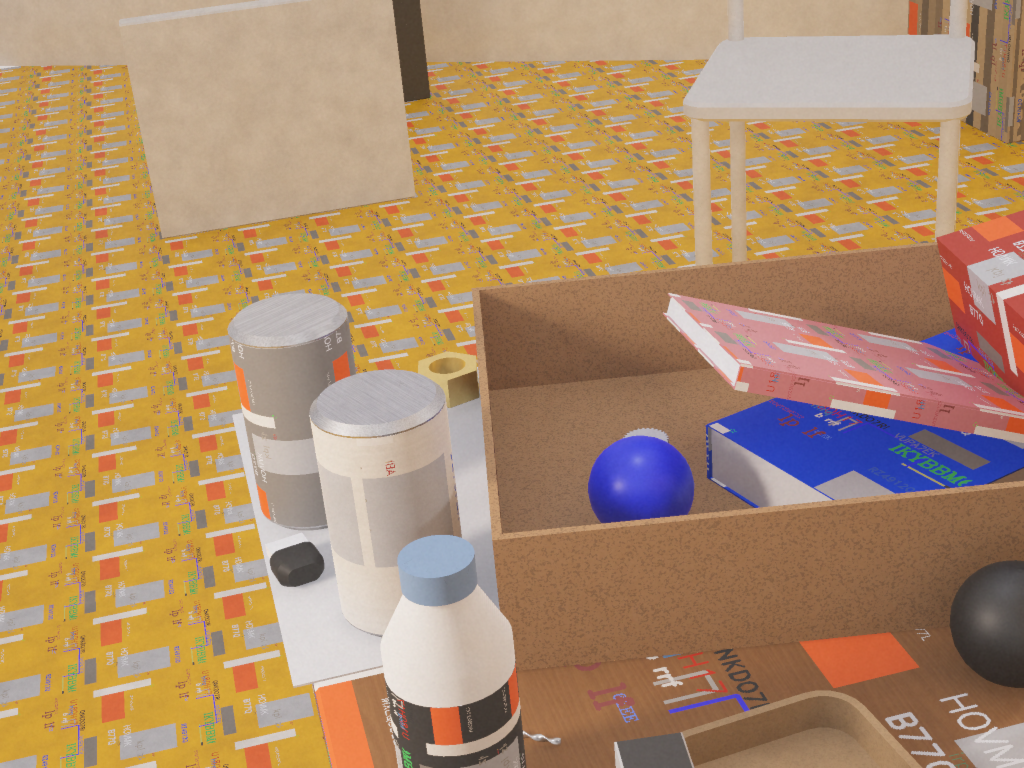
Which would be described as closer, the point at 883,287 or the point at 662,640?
the point at 662,640

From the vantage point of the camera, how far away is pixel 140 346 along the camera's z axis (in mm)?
2779

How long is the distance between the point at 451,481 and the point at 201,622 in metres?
1.32

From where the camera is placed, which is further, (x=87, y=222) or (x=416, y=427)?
(x=87, y=222)

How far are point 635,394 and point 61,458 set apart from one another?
5.483 ft

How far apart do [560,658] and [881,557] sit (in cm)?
15.9

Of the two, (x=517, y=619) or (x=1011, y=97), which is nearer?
(x=517, y=619)

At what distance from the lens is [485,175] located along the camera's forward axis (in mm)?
3512

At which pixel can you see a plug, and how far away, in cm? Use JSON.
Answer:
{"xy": [295, 560], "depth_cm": 78.1}

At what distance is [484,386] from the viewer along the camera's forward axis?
0.81 metres

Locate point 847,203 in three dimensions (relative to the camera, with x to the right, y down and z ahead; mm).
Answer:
(718, -386, 3141)

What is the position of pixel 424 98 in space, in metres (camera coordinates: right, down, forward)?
(-0.248, -0.809, 4.161)

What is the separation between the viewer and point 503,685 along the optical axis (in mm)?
576

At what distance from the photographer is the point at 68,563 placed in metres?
2.11

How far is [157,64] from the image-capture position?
3138 millimetres

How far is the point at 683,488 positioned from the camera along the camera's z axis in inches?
30.21

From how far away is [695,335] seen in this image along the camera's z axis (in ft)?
2.64

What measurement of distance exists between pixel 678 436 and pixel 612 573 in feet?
0.73

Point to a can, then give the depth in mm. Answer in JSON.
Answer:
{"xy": [281, 395], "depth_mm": 793}
